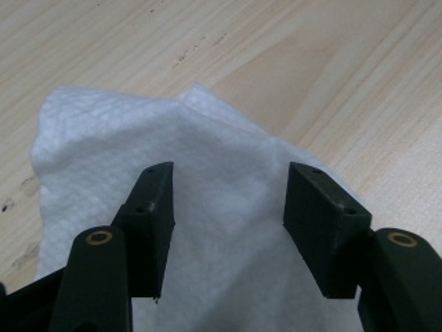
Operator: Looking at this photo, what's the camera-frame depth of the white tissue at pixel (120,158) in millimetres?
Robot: 108 millimetres.
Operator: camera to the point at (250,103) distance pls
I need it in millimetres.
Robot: 131 millimetres.
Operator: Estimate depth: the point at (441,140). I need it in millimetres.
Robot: 122 millimetres.
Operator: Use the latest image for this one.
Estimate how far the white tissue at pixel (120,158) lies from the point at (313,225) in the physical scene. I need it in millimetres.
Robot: 70 millimetres.
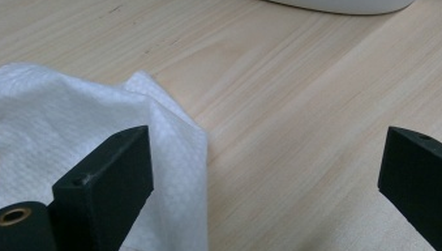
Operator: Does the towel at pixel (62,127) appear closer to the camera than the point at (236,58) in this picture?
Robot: Yep.
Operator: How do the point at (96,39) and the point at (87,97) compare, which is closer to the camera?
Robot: The point at (87,97).
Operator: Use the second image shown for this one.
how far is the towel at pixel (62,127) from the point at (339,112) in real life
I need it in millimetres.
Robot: 150 millimetres.
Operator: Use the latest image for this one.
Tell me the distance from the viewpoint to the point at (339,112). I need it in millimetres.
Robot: 163 millimetres.
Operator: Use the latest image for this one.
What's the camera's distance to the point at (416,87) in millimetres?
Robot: 167 millimetres.
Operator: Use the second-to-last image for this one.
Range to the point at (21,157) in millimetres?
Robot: 131 millimetres.
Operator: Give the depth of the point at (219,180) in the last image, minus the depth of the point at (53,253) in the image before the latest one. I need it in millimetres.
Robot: 55 millimetres.
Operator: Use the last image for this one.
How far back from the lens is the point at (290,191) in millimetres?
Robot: 144 millimetres.
